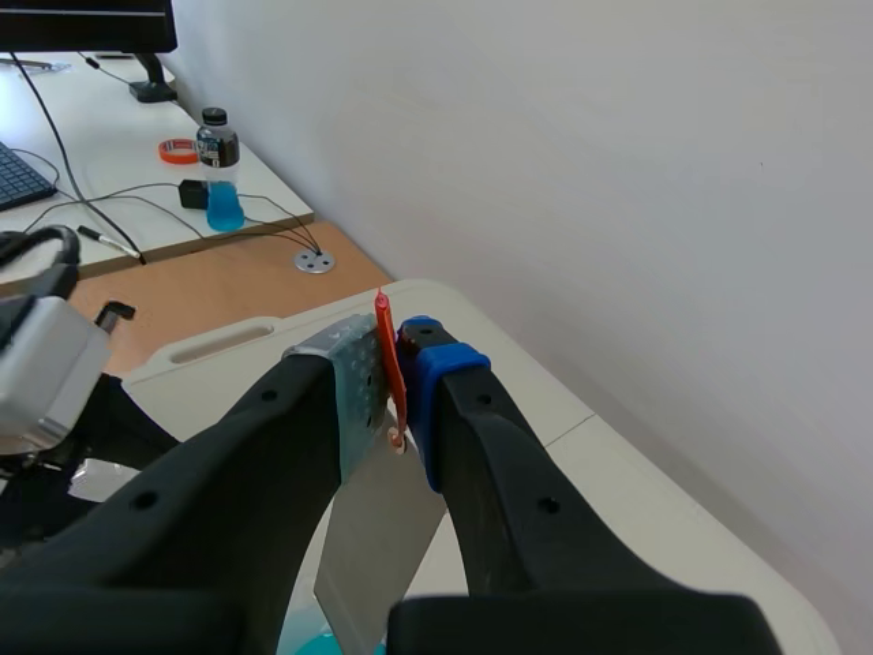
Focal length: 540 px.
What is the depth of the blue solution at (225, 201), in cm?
102.5
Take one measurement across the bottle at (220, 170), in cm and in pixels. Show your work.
Actual span ≈ 22.4 cm
Edge pixels: (214, 109), (227, 229)
Span in pixels = √((227 - 214)² + (229 - 109)²) = 121 px
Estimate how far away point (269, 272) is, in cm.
97.0
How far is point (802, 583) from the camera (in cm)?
57.1
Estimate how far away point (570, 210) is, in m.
0.653
